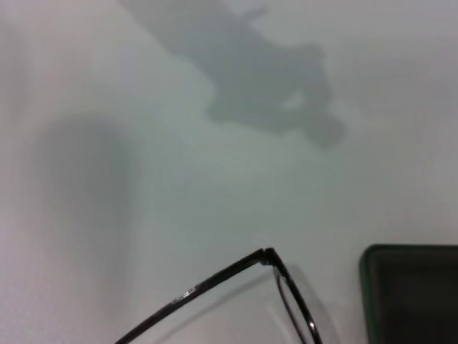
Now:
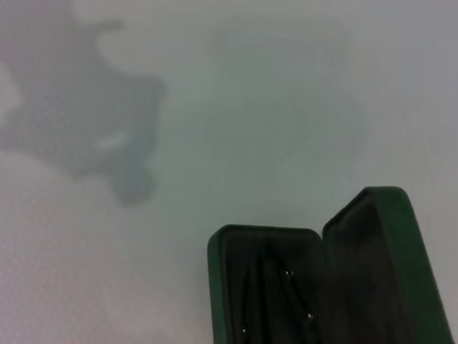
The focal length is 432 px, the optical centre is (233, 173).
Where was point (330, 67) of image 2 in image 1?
out of view
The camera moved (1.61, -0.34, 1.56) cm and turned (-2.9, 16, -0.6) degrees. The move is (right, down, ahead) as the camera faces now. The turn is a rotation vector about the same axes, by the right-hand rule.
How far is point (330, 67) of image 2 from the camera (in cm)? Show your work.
In image 1: out of view, so can't triangulate
Depth by eye ~ 32.6 cm
